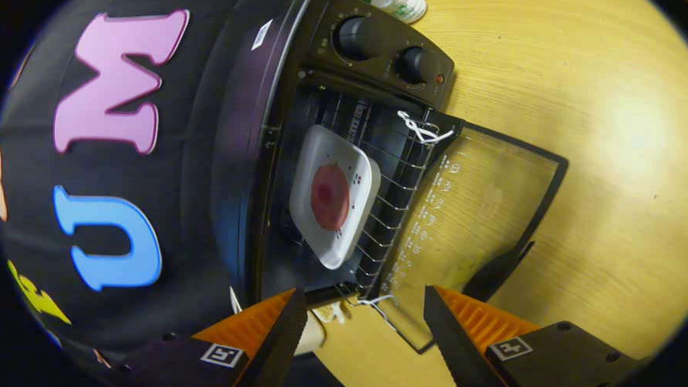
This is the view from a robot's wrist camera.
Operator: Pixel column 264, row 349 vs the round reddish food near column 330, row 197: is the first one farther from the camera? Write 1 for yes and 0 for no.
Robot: 0
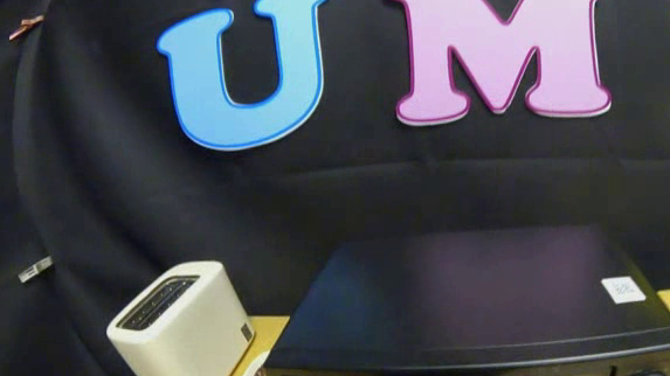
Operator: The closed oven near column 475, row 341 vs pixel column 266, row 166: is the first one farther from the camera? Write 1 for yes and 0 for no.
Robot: 0
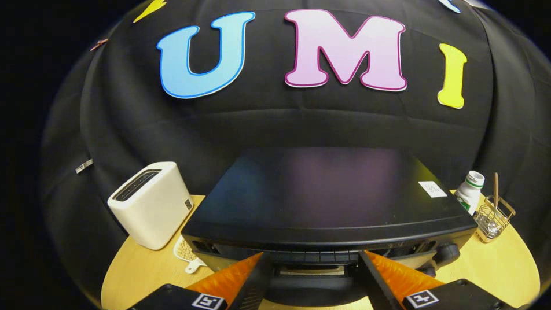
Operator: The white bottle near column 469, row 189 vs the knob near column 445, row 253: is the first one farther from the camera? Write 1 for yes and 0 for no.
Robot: 1
